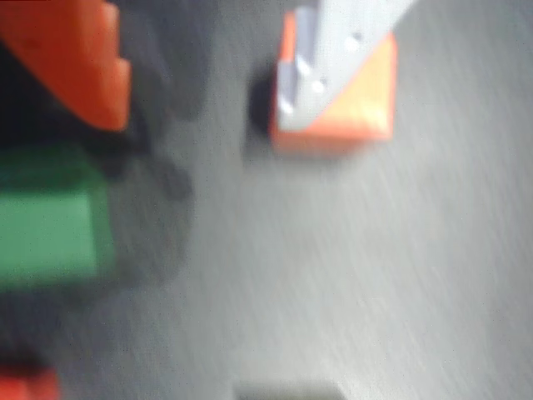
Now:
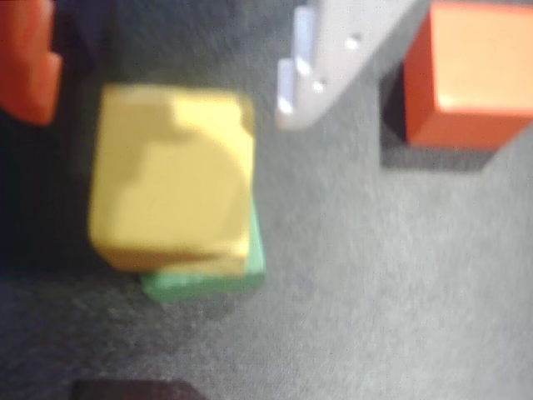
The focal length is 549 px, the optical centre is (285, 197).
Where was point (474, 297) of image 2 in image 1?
[313, 300]
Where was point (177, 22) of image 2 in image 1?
out of view
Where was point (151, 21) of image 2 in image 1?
out of view
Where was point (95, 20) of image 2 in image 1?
out of view
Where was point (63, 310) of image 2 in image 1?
out of view
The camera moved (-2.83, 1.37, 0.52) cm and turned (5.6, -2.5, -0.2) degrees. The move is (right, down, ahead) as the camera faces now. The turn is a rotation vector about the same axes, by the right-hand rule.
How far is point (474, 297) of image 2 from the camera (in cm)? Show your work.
Same point in image 1: (313, 300)
Lens distortion: small
Without the rotation = (313, 300) rotated by (-5.6, 2.5, 0.2) degrees = (338, 357)
Parallax in x = 338 - 474 = -136 px
Pixels from centre = 338 - 285 = 53 px
Depth = (focal length * move right - pixels from centre * move ahead) / parallax = (549 * (-2.83) - 53 * 0.52) / (-136) = (-1553.67 - 27.56) / (-136) = -1581.23 / (-136) = 11.6 cm
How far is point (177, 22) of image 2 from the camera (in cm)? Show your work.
Same point in image 1: out of view, so can't triangulate
Depth ≈ 10.9 cm
